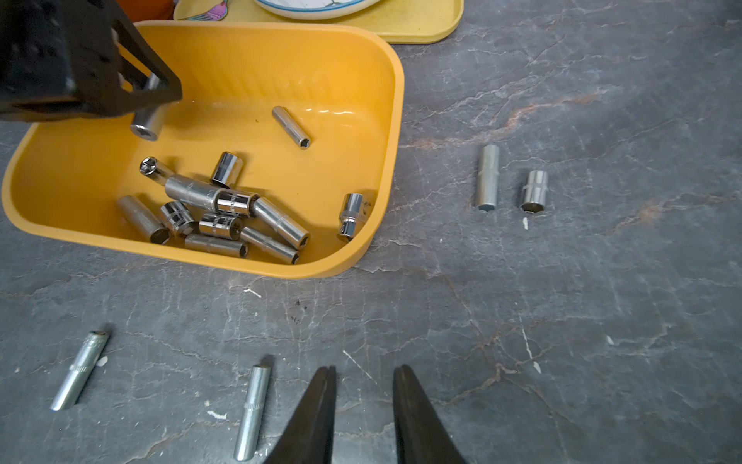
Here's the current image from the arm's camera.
how far is the socket at (146, 120) off the gripper centerline, left or right, in cm? Roughly is fine. Write numbers in words.
left: fifteen centimetres
Looking at this wrist-camera photo, should the end effector go up or down to be pointed right at the storage box at (395, 120)?
up
How far does the TCP still need to travel forward to reach the level of the storage box at (395, 120), in cm? Roughly is fine. Write numbers in words.
ten centimetres
How far above or below the gripper's pointing line is the socket at (146, 120) in the wrist camera image, in cm? Roughly is fine. Write numbers in words.
up: seven centimetres
